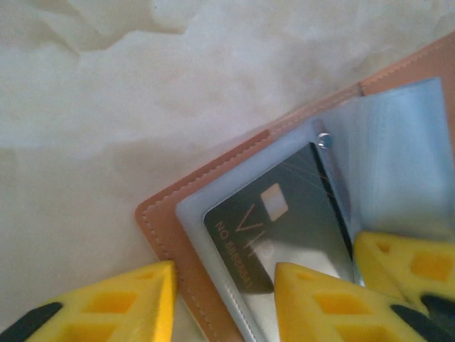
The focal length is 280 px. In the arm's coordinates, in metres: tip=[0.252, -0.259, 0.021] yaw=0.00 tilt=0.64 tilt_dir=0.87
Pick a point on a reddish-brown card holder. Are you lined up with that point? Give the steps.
Reddish-brown card holder: at (169, 226)
Going straight down, the gripper lands at: (225, 275)
Gap right in the image ≈ -0.018 m
Gap up in the image ≈ 0.017 m
Image right, in the arm's axes = (cos(yaw), sin(yaw)) = (cos(0.00), sin(0.00)) = (1.000, 0.000)
Image up, in the arm's axes = (-sin(yaw), cos(yaw)) = (0.000, 1.000)
Move = gap right * image right + gap up * image up = -0.018 * (1.000, 0.000) + 0.017 * (0.000, 1.000) = (-0.018, 0.017) m
New position = tip + move = (0.252, -0.259) + (-0.018, 0.017) = (0.234, -0.242) m
Distance to move = sqrt((-0.018)^2 + 0.017^2) = 0.025 m
Lined up (within 0.02 m)? 0.025 >= 0.02, so no
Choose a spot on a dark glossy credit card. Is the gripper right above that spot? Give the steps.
Dark glossy credit card: at (284, 214)
Going straight down, the gripper lands at: (225, 275)
Gap right in the image ≈ 0.022 m
Gap up in the image ≈ 0.020 m
Image right, in the arm's axes = (cos(yaw), sin(yaw)) = (cos(0.00), sin(0.00)) = (1.000, 0.000)
Image up, in the arm's axes = (-sin(yaw), cos(yaw)) = (0.000, 1.000)
Move = gap right * image right + gap up * image up = 0.022 * (1.000, 0.000) + 0.020 * (0.000, 1.000) = (0.022, 0.020) m
New position = tip + move = (0.252, -0.259) + (0.022, 0.020) = (0.274, -0.239) m
Distance to move = sqrt(0.022^2 + 0.020^2) = 0.030 m
Lined up (within 0.02 m)? 0.030 >= 0.02, so no
